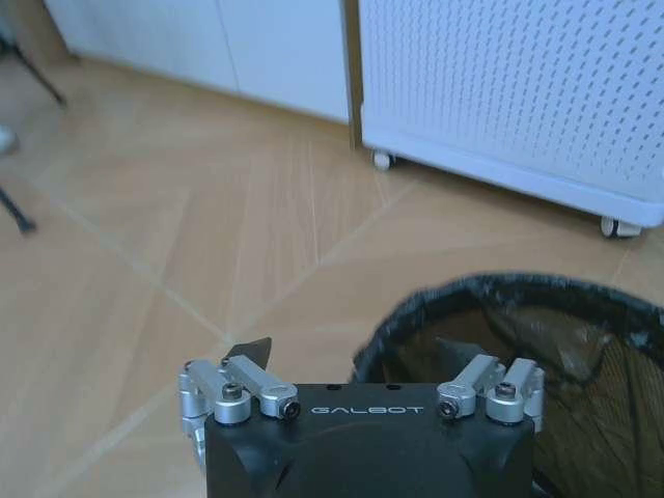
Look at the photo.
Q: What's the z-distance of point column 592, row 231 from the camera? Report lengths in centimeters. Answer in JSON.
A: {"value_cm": 70.7}
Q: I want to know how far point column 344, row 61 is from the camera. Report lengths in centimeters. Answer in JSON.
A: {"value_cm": 84.9}
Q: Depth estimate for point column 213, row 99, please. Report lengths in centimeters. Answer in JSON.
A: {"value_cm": 133.3}
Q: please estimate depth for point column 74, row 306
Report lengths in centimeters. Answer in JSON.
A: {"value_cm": 69.8}
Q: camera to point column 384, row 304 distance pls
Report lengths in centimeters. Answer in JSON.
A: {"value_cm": 63.2}
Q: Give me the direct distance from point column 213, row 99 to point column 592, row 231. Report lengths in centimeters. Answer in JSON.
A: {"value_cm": 115.3}
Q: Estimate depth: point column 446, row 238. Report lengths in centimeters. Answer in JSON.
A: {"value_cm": 73.0}
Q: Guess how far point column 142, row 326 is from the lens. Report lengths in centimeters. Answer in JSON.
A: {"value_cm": 64.9}
